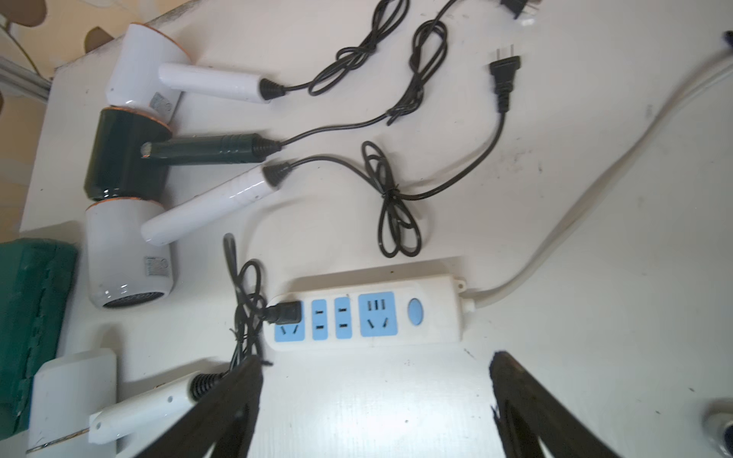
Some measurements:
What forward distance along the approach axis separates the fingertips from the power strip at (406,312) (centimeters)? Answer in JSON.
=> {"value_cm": 10.5}
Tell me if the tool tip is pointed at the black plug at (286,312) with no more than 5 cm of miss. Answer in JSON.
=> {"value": false}
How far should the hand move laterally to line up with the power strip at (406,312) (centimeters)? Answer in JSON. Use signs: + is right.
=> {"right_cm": 3.0}
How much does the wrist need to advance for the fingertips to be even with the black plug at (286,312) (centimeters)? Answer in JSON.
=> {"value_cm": 12.1}
